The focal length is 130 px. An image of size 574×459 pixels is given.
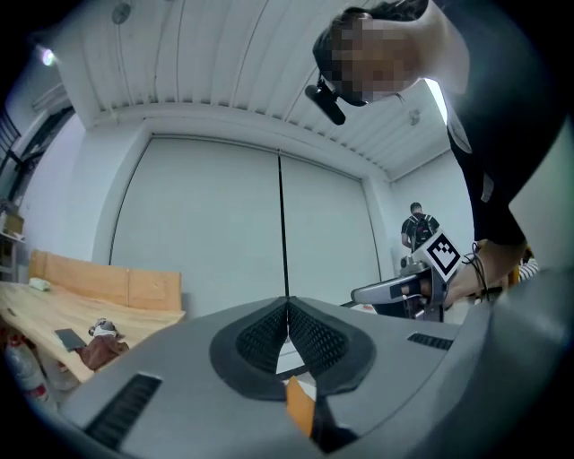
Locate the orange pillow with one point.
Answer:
[300,406]

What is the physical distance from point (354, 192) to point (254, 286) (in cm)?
221.4

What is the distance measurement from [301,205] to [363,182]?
1.641 meters

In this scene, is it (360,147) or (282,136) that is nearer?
(282,136)

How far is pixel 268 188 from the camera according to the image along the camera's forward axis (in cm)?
151.9

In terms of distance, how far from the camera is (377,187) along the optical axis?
223.7cm

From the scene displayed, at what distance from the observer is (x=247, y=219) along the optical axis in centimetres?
132.3

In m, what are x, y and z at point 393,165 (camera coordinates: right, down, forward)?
(2.406, -1.460, 2.366)

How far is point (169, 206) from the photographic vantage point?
3.418 ft

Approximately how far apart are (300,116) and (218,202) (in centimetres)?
157.8

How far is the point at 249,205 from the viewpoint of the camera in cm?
137.0

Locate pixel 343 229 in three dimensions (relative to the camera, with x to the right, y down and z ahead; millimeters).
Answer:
(817, -12, 1821)

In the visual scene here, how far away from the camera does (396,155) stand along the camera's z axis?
207.5 centimetres

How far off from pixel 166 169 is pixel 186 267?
1061 mm

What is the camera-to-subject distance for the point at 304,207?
1.649 meters

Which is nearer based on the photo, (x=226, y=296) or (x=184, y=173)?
(x=226, y=296)

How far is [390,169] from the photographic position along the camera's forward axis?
2508 millimetres

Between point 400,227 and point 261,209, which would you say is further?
point 400,227
